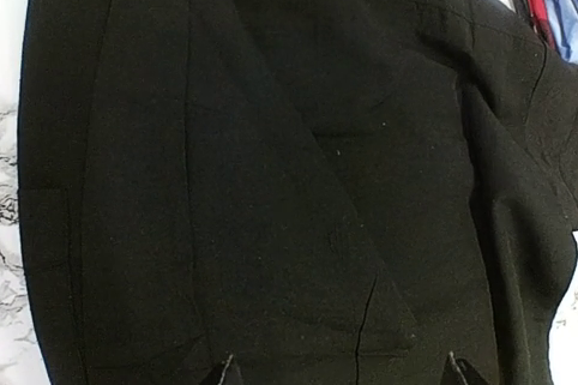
How much left-right adjustment before the fingers are lined up with the black cloth at (308, 161)? Tell me briefly.

1.5 cm to the left.

Tell me the up/down offset of the black cloth at (308, 161) relative to the end effector's line of sight in the wrist image. Tell me briefly.

A correction of 1.2 cm up.

Please estimate how far the black cloth at (308, 161) lies ahead of the gripper tips along its pointing axis. Answer in a sentence.

The black cloth at (308, 161) is 11.3 cm ahead.

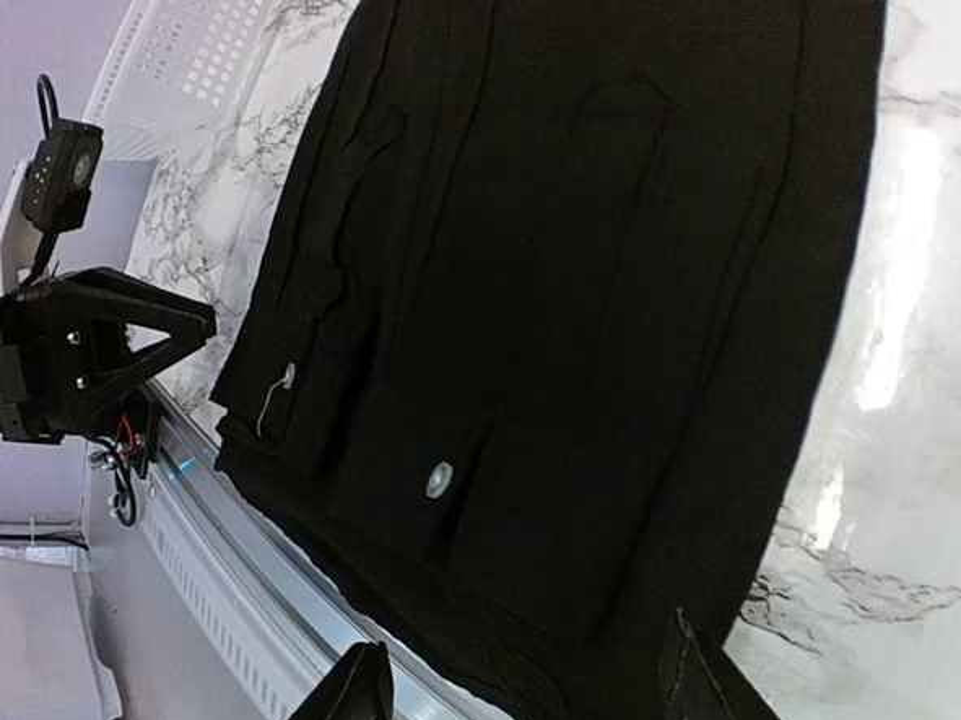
How much left-right adjustment before the fingers are lined up with the white button at (443, 475)? Tell me briefly.

2.1 cm to the left.

Tell me the up/down offset of the black cloth at (558, 259) relative to the end effector's line of sight in the wrist image. Tell me briefly.

A correction of 4.9 cm up.

Please estimate how far the white button at (443, 475) lies ahead of the gripper tips along its pointing axis. Answer in a sentence.

The white button at (443, 475) is 8.6 cm ahead.

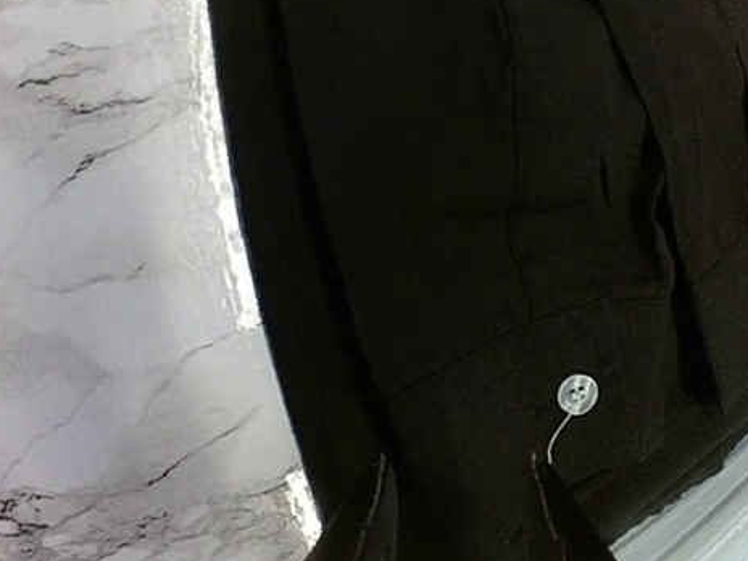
How much left-right adjustment before the fingers are lined up with the white button at (579, 389)? Tell me briefly.

3.4 cm to the right.

Tell me the up/down offset of the cloth at (503, 41) relative to the end effector's line of sight in the wrist image. Tell me briefly.

A correction of 6.8 cm up.

Please estimate how far the white button at (579, 389) lies ahead of the gripper tips along its pointing axis. Answer in a sentence.

The white button at (579, 389) is 4.8 cm ahead.

